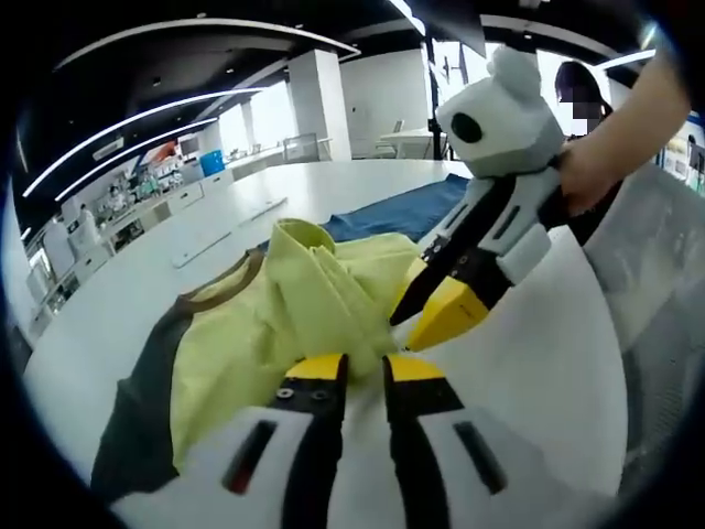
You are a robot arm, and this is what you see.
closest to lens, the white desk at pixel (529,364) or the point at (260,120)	The white desk at pixel (529,364)
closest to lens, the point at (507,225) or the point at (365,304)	The point at (507,225)
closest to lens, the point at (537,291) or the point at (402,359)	The point at (402,359)
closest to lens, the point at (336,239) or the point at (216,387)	The point at (216,387)
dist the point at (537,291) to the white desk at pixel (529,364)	86 mm
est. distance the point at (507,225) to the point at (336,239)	223 mm
